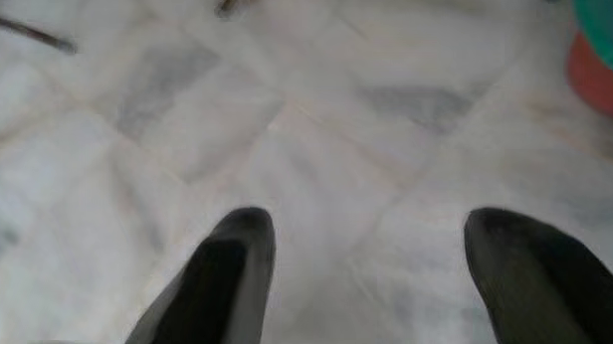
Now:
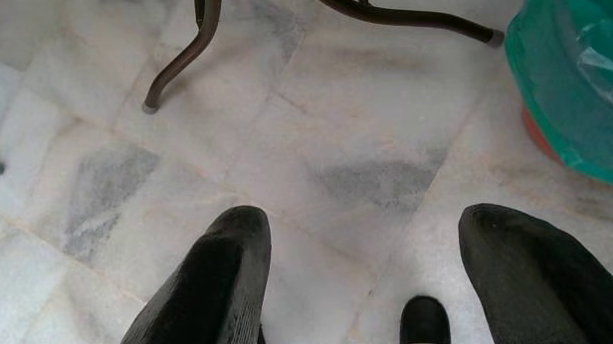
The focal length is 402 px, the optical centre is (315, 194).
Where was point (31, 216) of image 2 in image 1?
[91, 93]
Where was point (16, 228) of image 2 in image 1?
[75, 102]
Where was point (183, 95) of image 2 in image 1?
[253, 7]
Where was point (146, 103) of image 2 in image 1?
[219, 6]
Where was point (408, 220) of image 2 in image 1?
[442, 140]
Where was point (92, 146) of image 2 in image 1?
[159, 40]
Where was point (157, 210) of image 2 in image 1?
[210, 102]
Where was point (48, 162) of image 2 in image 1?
[115, 49]
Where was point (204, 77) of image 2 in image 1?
out of view
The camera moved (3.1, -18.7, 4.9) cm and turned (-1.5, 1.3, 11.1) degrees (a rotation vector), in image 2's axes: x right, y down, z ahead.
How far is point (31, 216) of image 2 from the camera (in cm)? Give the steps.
Same point in image 1: (91, 93)
Lens distortion: small
With the camera's turn undone = (91, 93) rotated by (1.5, -1.3, -11.1) degrees = (61, 127)
Disparity in y = 127 - 216 = -89 px
Pixels from centre = 127 - 194 = -67 px
Depth = (focal length * move down - pixels from centre * move ahead) / disparity = (402 * (-18.7) - (-67) * 4.9) / (-89) = (-7517.4 - (-328.3)) / (-89) = -7189.1 / (-89) = 80.8 cm
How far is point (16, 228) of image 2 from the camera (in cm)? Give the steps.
Same point in image 1: (75, 102)
Lens distortion: small
With the camera's turn undone = (75, 102) rotated by (1.5, -1.3, -11.1) degrees = (47, 139)
Disparity in y = 139 - 228 = -89 px
Pixels from centre = 139 - 194 = -55 px
Depth = (focal length * move down - pixels from centre * move ahead) / disparity = (402 * (-18.7) - (-55) * 4.9) / (-89) = (-7517.4 - (-269.5)) / (-89) = -7247.9 / (-89) = 81.4 cm
